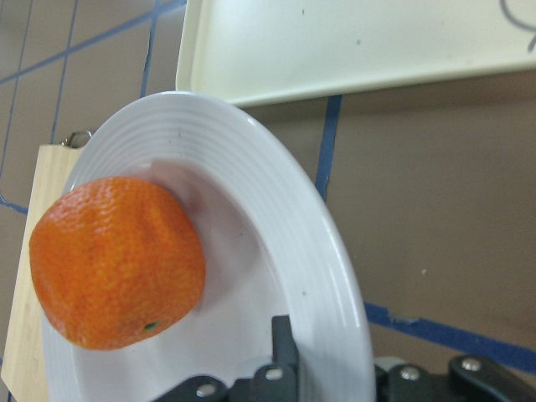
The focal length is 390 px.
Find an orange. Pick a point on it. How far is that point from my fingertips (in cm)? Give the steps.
Where the fingertips would meet: pixel (298, 341), depth: about 16.0 cm
Orange: pixel (118, 261), depth: about 16.1 cm
Forward = object depth - fingertip depth = 16.1 - 16.0 = 0.1 cm
Right of the fingertips: about -7.4 cm
Down from the fingertips: about -3.3 cm
Total distance = sqrt(forward^2 + right^2 + down^2) = sqrt(0.1^2 + (-7.4)^2 + (-3.3)^2) = 8.1 cm
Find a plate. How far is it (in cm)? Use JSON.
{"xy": [276, 255], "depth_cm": 13.2}
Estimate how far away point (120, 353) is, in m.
0.224
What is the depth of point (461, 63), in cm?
19.7
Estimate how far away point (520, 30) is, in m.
0.181
